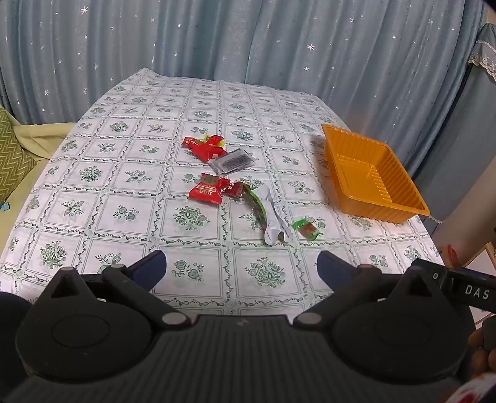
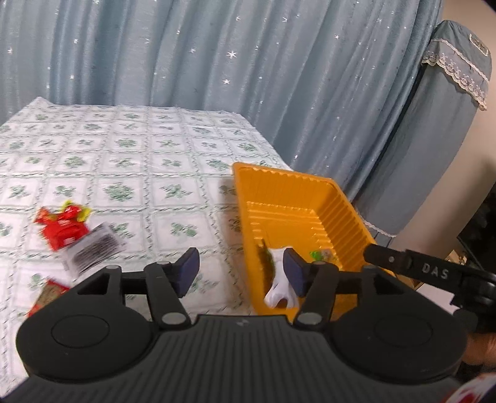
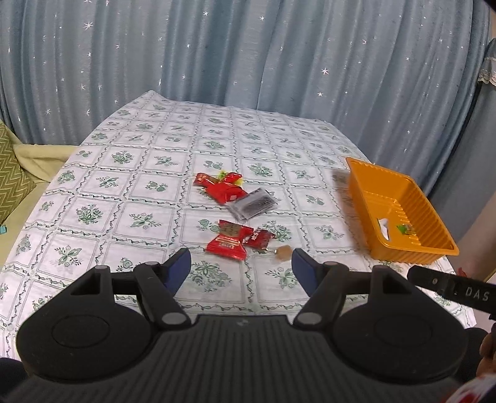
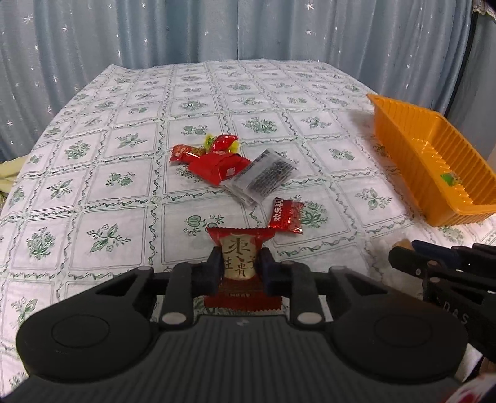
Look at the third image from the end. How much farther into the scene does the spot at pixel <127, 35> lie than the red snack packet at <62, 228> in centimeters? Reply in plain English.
Roughly 28 centimeters farther from the camera.
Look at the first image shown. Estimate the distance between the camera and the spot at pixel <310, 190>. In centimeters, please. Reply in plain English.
About 44 centimeters from the camera.
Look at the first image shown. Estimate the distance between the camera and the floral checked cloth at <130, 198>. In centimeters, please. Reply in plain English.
Maybe 34 centimeters.
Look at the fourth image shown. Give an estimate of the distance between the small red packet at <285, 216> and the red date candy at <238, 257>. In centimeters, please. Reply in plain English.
Roughly 9 centimeters.
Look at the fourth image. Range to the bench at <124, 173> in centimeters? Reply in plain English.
The camera is 27 centimeters from the bench at <124, 173>.
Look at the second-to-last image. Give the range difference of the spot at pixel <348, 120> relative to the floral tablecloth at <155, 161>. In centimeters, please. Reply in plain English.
It's 54 centimeters farther away.
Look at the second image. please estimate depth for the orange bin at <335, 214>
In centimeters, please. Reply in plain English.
Around 40 centimeters.
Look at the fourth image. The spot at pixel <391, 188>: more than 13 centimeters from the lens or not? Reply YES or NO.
YES
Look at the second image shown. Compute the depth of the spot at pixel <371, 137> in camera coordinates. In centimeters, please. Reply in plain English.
Close to 115 centimeters.
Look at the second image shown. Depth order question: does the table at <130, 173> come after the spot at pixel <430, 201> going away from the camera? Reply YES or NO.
NO
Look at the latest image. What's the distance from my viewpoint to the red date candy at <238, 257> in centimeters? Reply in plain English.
Approximately 14 centimeters.
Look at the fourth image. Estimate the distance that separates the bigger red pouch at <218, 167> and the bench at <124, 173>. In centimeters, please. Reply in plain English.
Straight line: 13 centimeters.
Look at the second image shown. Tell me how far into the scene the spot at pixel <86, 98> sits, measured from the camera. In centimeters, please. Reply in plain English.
63 centimeters or so.
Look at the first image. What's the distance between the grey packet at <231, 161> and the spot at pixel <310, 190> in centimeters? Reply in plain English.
Best guess: 16 centimeters.
